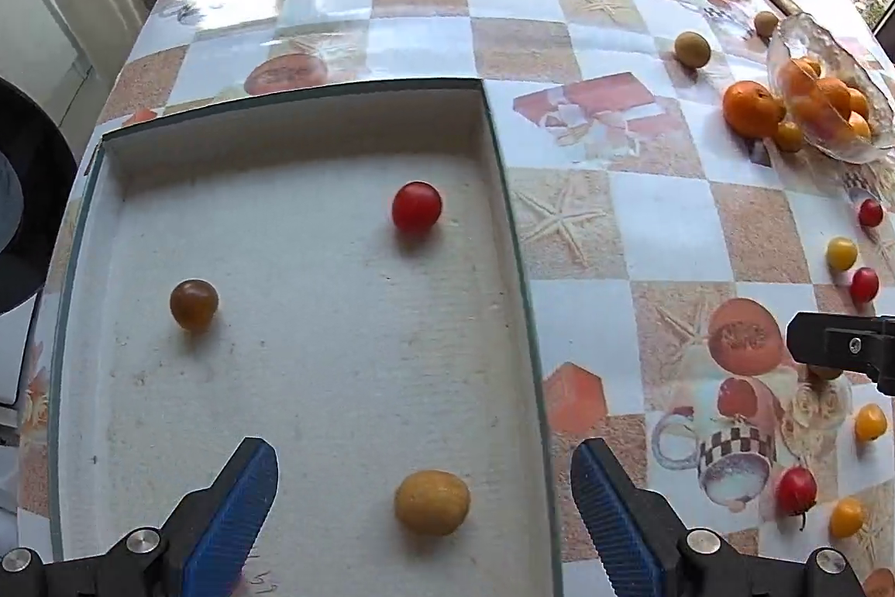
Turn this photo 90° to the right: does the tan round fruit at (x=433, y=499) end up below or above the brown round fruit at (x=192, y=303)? below
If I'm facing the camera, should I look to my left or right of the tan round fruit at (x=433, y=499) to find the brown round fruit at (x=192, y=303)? right
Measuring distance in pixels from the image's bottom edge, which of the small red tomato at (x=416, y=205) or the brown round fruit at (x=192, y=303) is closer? the brown round fruit
